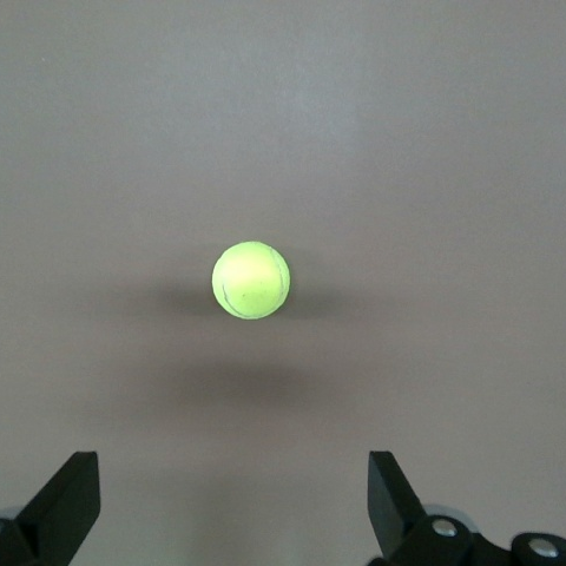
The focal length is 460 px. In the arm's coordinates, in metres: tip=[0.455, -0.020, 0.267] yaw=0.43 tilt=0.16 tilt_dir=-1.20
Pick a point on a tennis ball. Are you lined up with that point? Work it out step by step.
Tennis ball: pixel (251, 274)
Where the gripper would land: (254, 298)
Gap right in the picture ≈ -0.002 m
Gap up in the picture ≈ 0.021 m
Picture right, in the arm's axes = (cos(yaw), sin(yaw)) = (cos(0.43), sin(0.43)) = (0.909, 0.417)
Picture up, in the arm's axes = (-sin(yaw), cos(yaw)) = (-0.417, 0.909)
Move = gap right × picture right + gap up × picture up = -0.002 × (0.909, 0.417) + 0.021 × (-0.417, 0.909) = (-0.011, 0.018) m
New position = tip + move = (0.455, -0.020) + (-0.011, 0.018) = (0.444, -0.002) m
Distance to move = √((-0.011)² + 0.018²) = 0.021 m
Lined up (within 0.02 m)? 0.021 ≥ 0.02, so no
